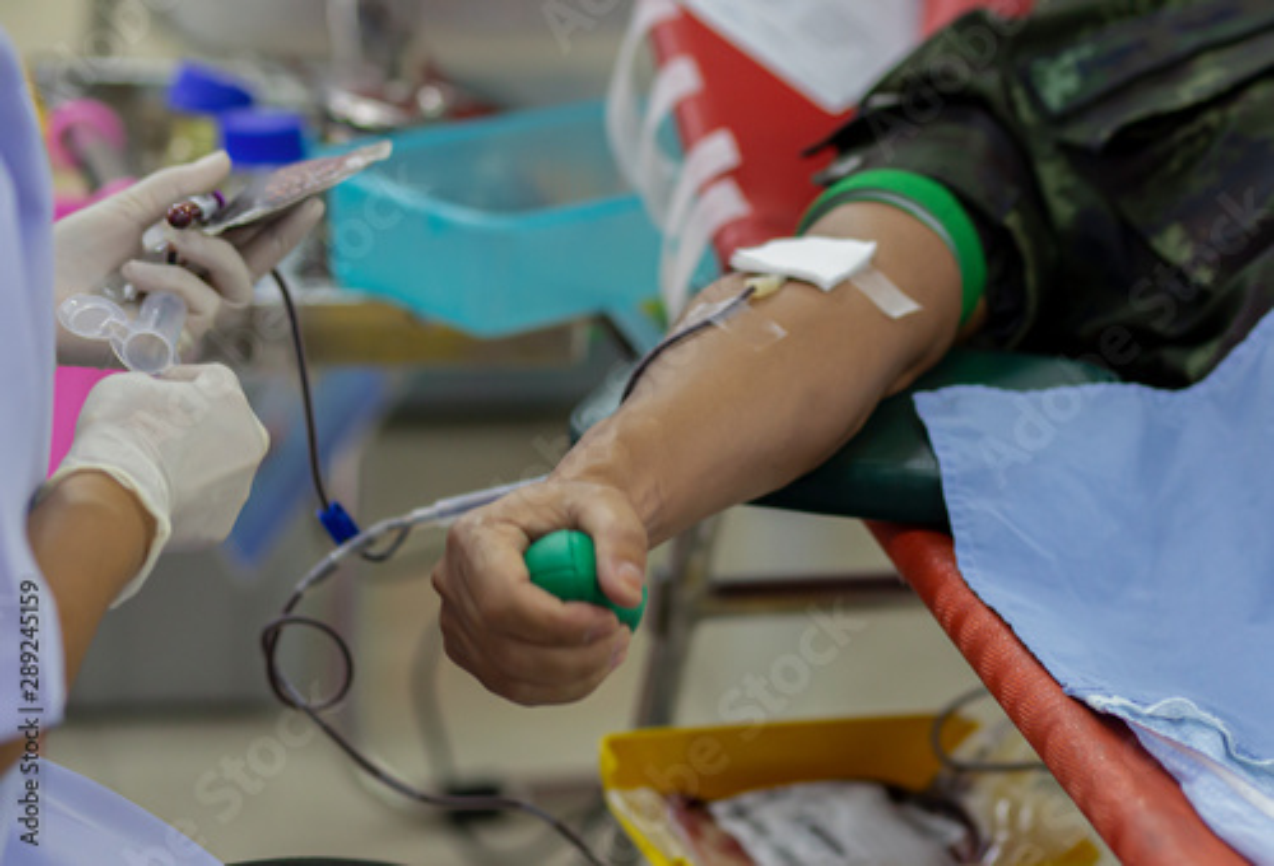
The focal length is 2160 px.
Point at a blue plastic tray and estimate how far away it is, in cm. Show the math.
Location: (498, 225)
Edge pixels: (332, 225), (651, 225)
Apparent size = 651 - 332 = 319 px
True size ≈ 25.1 cm
Depth = focal length * true size / apparent size = 2160 * 25.1 / 319 = 170.0 cm
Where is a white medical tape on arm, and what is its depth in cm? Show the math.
Location: (826, 268)
Edge pixels: (737, 250), (918, 304)
Apparent size = sqrt((918 - 737)^2 + (304 - 250)^2) = 189 px
True size ≈ 11.6 cm
Depth = focal length * true size / apparent size = 2160 * 11.6 / 189 = 132.6 cm
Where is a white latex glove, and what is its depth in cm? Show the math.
Location: (207, 255)
Edge pixels: (54, 271), (317, 222)
Apparent size = sqrt((317 - 54)^2 + (271 - 222)^2) = 268 px
True size ≈ 15.2 cm
Depth = focal length * true size / apparent size = 2160 * 15.2 / 268 = 122.5 cm
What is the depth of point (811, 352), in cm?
128.9
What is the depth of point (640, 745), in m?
1.329
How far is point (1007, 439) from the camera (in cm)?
129.0
